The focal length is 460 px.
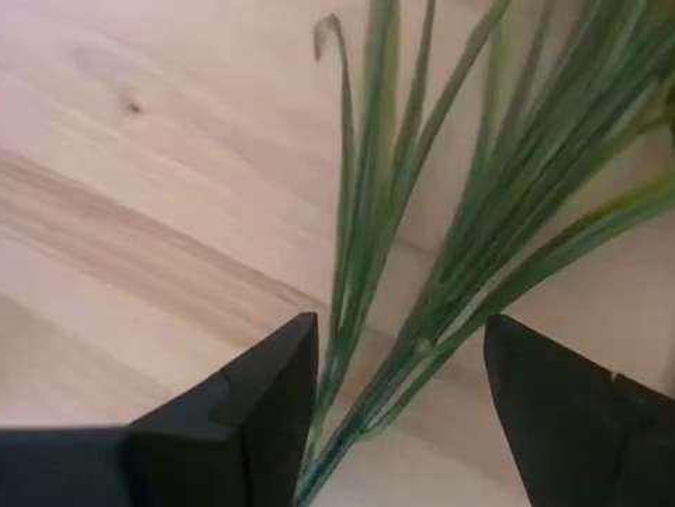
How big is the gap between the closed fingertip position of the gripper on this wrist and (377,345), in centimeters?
2.4

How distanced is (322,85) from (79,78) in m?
0.080

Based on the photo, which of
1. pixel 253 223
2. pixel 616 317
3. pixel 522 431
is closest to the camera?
pixel 522 431

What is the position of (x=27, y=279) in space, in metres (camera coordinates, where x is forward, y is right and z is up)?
(0.155, -0.102, -0.009)

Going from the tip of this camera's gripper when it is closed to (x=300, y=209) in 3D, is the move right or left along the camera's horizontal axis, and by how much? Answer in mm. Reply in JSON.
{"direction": "left", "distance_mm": 28}

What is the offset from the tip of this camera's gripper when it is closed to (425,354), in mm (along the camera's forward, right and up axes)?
(18, 7, -10)

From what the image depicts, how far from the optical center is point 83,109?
0.486 feet

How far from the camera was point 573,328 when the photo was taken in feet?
0.386

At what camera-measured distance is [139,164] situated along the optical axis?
0.145 meters

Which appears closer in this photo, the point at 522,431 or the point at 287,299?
the point at 522,431

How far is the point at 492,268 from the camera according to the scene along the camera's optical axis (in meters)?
0.121

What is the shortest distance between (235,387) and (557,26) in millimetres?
118

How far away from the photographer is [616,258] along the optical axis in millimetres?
115

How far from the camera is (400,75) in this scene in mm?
126

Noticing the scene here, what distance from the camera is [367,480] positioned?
0.132m

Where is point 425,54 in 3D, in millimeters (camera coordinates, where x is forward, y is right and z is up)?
(124, 24, 55)

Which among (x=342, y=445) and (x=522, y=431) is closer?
(x=522, y=431)

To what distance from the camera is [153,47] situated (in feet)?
0.466

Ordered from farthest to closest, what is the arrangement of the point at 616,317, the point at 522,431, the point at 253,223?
the point at 253,223
the point at 616,317
the point at 522,431

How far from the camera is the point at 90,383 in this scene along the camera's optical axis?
0.151 meters

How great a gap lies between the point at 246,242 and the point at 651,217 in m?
0.111

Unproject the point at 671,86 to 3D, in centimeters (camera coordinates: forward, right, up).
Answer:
(10.9, 8.4, 4.2)

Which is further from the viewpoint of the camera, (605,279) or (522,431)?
(605,279)

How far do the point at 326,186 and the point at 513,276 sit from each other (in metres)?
0.058

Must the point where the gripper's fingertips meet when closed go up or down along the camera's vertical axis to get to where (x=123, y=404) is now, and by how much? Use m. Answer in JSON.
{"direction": "down", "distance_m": 0.030}

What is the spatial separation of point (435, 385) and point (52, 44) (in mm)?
159

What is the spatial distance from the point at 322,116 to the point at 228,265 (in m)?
0.052
